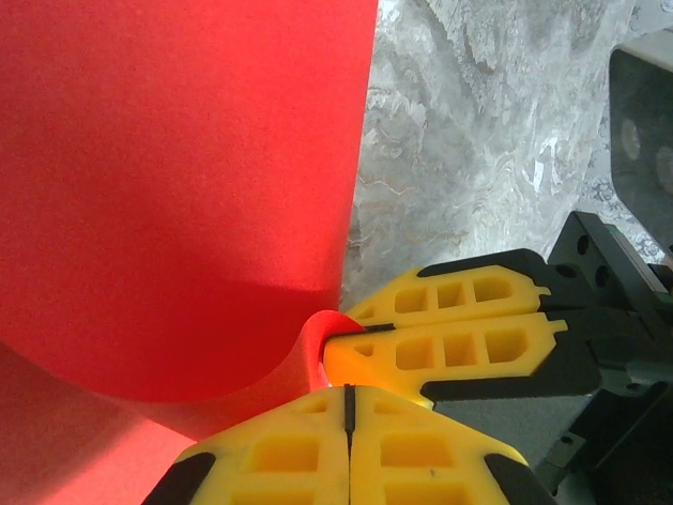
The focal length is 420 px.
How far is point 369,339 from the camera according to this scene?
12.0cm

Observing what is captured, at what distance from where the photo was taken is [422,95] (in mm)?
140

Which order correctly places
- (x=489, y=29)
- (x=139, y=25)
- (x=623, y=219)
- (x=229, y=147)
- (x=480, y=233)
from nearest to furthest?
(x=139, y=25) → (x=229, y=147) → (x=489, y=29) → (x=480, y=233) → (x=623, y=219)

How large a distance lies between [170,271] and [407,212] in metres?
0.10

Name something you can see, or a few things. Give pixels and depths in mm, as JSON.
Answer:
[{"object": "curled red sheet", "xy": [179, 188], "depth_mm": 80}]

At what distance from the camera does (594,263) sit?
126 mm

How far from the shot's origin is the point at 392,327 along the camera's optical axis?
12.1 cm

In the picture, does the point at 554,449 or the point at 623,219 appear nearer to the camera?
the point at 554,449

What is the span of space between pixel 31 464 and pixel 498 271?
119 millimetres

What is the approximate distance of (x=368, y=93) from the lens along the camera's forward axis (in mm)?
117

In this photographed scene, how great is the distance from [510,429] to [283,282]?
0.218 feet

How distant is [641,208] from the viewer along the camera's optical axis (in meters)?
0.11

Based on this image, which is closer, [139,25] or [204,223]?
[139,25]

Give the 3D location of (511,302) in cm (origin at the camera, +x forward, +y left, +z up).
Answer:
(11.5, -4.9, -1.4)

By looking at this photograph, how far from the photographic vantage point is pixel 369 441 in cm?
6.7

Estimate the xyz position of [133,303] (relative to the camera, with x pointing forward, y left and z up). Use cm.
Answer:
(8.0, 3.9, -1.0)

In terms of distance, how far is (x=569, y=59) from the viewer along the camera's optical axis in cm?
27.7

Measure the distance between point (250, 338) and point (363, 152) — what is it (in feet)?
0.20
